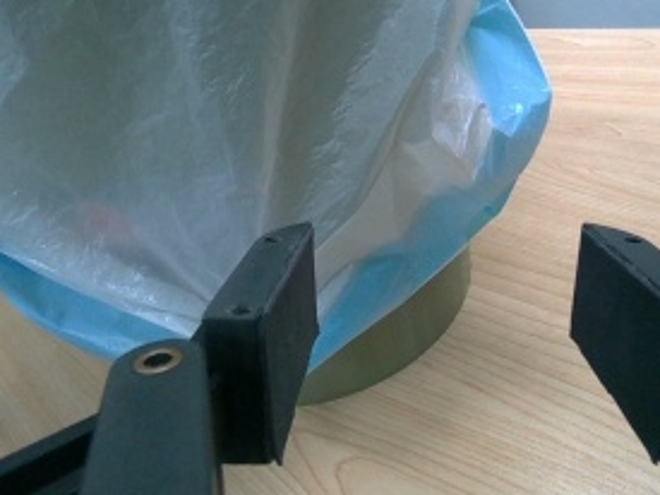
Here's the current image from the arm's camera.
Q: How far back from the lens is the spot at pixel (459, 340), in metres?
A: 0.24 m
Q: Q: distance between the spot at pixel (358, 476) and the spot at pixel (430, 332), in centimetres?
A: 7 cm
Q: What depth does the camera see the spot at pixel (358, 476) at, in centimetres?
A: 20 cm
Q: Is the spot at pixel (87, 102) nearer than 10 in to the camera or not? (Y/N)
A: Y
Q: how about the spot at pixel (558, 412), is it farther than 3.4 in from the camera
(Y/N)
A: Y
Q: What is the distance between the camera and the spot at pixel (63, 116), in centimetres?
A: 13 cm
